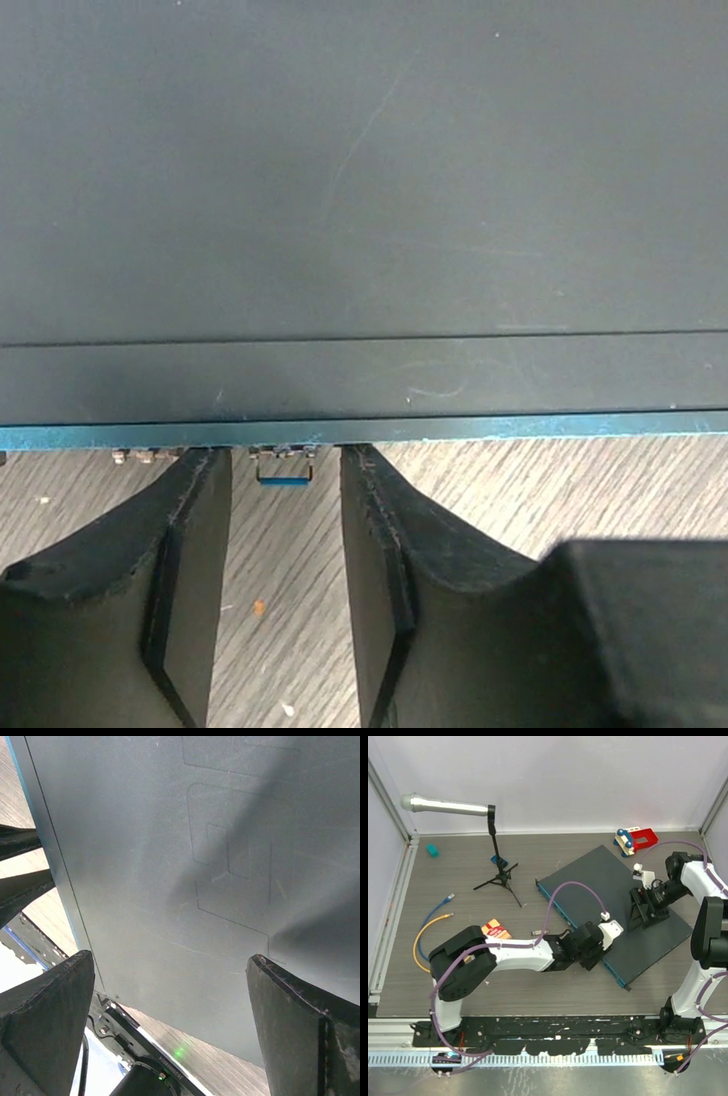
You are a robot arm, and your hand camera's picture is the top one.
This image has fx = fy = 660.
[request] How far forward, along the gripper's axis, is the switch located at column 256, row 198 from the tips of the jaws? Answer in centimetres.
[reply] 2 centimeters
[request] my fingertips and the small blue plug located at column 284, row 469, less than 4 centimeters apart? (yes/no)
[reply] Yes
